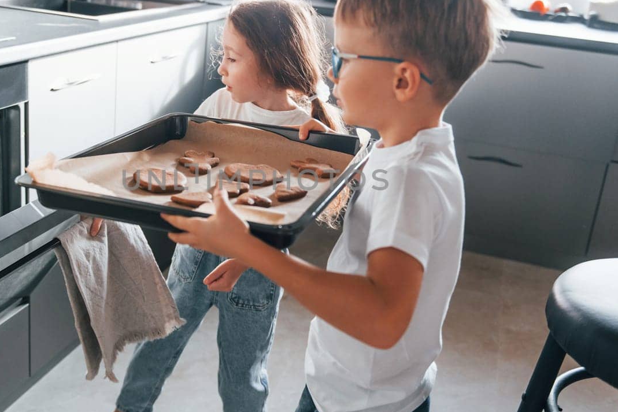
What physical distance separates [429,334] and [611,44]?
1.97m

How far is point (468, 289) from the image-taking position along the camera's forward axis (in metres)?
2.63

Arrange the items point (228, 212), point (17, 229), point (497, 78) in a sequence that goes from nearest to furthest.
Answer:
point (228, 212) < point (17, 229) < point (497, 78)

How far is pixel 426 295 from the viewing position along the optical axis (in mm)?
909

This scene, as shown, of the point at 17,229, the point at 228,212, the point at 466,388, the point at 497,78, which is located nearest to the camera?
the point at 228,212

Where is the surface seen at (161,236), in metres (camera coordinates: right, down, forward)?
(-0.47, 0.10, 2.26)

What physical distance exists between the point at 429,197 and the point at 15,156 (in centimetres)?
106

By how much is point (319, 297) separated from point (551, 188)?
222 cm

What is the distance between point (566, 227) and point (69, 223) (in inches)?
86.3

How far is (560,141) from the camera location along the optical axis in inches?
106

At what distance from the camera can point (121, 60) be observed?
188 cm

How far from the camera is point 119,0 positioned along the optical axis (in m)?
2.63

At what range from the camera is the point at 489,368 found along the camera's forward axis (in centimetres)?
215

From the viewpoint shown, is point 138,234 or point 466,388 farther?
point 466,388

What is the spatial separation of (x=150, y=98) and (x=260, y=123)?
39.1 inches

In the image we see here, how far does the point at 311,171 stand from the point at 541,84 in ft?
6.05

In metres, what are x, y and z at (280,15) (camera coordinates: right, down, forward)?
(-0.06, -0.36, 1.36)

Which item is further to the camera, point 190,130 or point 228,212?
point 190,130

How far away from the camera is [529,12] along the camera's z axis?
3093mm

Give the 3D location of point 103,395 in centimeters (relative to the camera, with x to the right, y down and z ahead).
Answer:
(-52, 48, 180)

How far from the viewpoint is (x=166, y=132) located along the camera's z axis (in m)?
1.13

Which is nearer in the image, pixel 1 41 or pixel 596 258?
pixel 1 41

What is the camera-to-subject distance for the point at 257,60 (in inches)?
53.1
